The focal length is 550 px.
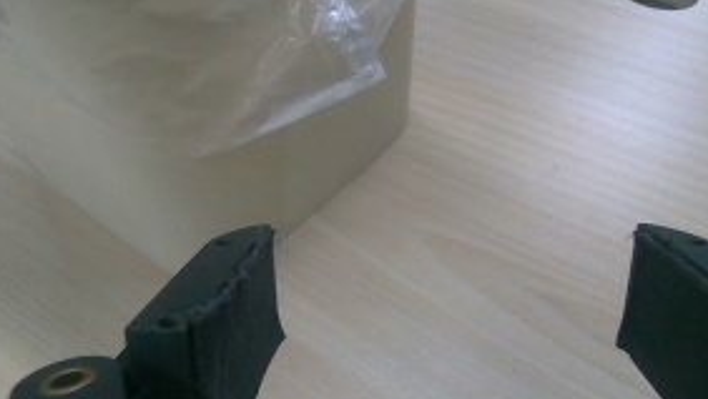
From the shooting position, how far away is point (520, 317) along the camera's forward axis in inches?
7.62

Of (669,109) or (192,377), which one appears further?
(669,109)

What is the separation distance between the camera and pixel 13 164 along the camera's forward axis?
10.50 inches

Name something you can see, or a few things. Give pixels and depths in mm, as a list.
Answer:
- bin (182, 131): 154 mm

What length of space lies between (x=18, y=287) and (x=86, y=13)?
0.137m

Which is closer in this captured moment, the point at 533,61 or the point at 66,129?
the point at 66,129

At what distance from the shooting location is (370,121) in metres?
0.234

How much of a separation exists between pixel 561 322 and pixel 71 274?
188 mm

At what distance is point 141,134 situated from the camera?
0.153 meters

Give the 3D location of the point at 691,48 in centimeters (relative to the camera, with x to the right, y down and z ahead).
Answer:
(19.5, -8.7, 30.1)

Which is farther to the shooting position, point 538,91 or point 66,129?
point 538,91

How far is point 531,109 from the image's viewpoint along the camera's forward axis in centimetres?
27.1

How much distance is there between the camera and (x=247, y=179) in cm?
18.8

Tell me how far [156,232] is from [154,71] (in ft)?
0.246

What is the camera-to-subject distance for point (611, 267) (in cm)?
20.5

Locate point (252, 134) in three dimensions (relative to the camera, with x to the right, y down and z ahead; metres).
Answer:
(-0.028, -0.018, 0.159)

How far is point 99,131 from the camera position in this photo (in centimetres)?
16.6

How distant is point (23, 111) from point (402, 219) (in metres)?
0.143
